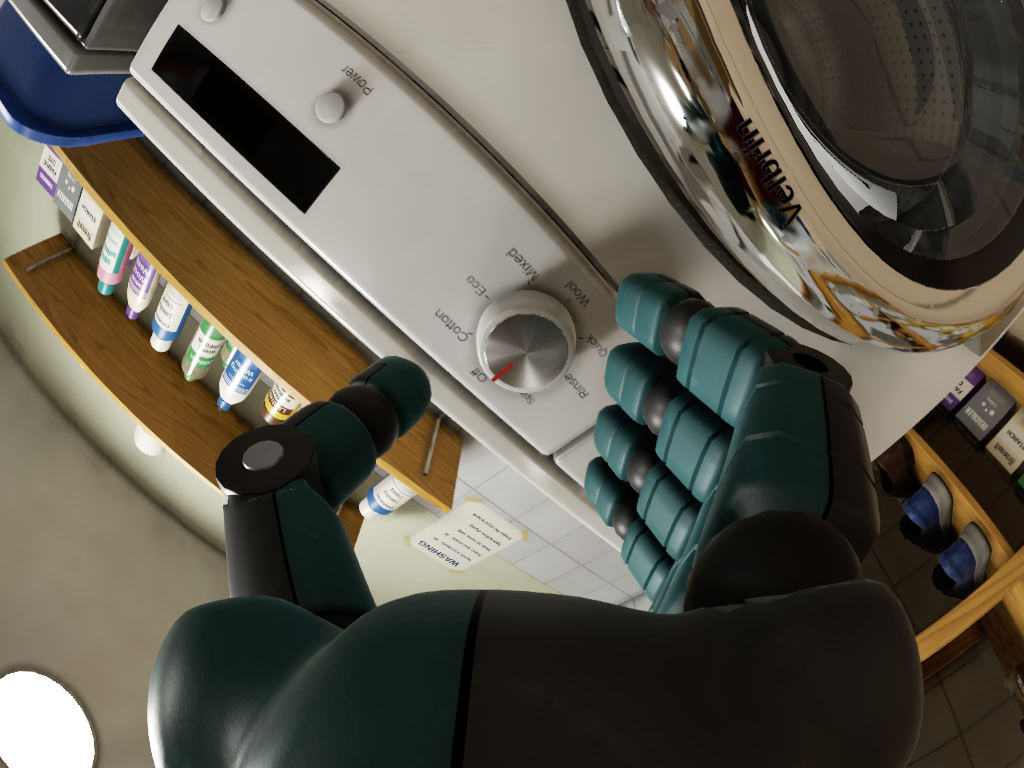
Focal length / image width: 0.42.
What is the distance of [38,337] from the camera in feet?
2.781

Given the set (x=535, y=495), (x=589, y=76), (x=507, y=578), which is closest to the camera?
(x=589, y=76)

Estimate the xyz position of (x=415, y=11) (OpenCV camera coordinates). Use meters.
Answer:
(-0.045, -0.174, 0.146)

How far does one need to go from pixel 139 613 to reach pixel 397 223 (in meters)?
1.626

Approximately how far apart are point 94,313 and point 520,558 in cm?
138.5

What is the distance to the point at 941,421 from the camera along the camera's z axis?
0.852m

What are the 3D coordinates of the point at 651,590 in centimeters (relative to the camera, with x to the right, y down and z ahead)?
(5.3, 7.8, 14.5)

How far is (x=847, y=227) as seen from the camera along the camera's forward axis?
0.154 m

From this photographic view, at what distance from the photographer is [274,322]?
716 millimetres

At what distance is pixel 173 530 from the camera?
121.2 cm

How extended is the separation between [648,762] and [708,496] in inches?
3.49

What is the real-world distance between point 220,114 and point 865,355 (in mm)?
428

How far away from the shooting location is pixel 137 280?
1.978ft

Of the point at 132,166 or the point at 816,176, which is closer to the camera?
the point at 816,176

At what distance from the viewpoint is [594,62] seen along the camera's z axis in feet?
0.533

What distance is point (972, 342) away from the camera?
0.200 m

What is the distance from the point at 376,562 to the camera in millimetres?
1272

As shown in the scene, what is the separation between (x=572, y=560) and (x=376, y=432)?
48.67 inches

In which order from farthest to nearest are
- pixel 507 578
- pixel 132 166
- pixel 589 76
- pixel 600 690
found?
pixel 507 578 > pixel 132 166 > pixel 589 76 > pixel 600 690

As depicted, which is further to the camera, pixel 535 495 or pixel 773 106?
pixel 535 495

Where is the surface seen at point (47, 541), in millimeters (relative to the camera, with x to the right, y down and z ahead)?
(-1523, 517, 753)

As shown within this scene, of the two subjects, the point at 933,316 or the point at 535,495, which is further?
the point at 535,495

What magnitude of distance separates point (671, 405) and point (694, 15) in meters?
0.147
